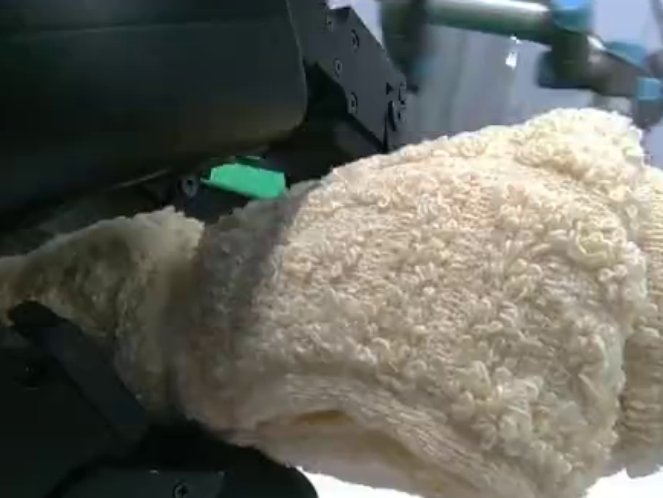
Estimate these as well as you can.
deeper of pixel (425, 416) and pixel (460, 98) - Pixel (460, 98)
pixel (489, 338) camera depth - 8.5 cm
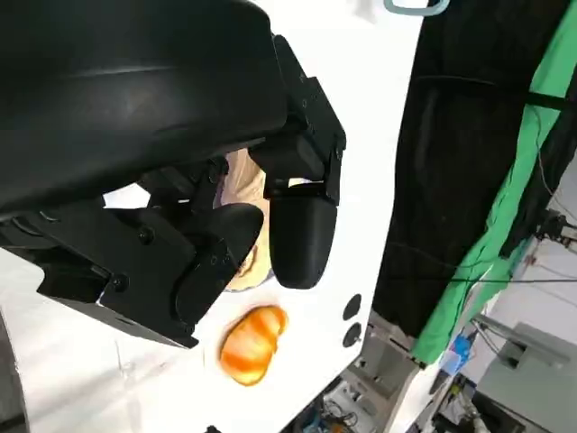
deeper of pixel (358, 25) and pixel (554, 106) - Pixel (554, 106)
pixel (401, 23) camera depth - 45.3 cm
